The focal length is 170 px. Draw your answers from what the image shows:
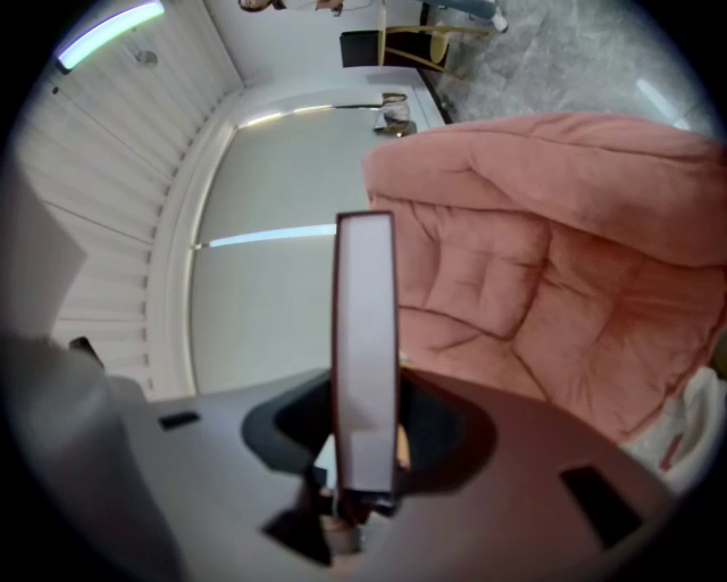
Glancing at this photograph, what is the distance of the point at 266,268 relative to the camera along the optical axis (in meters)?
1.170

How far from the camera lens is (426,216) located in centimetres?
42.3

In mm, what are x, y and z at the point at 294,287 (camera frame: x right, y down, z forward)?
(-512, 2, 1148)

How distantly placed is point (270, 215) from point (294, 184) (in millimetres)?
331

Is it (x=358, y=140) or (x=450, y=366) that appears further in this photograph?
(x=358, y=140)

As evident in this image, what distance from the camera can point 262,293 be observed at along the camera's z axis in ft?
3.768

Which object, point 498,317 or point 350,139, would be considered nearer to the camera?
point 498,317

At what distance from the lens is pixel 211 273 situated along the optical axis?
3.881 feet

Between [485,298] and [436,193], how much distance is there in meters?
0.305

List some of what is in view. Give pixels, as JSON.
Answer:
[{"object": "armchair", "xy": [546, 284]}]

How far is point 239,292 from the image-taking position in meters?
1.154

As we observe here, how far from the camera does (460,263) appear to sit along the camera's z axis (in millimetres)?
431

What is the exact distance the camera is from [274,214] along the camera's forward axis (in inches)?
48.16

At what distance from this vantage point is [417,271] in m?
0.491

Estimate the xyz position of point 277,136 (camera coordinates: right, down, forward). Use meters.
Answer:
(-0.965, -1.611, 1.359)

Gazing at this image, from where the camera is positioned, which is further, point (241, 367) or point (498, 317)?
point (241, 367)

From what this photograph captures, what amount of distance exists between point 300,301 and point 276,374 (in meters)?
0.575

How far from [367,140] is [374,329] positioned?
185.1 cm
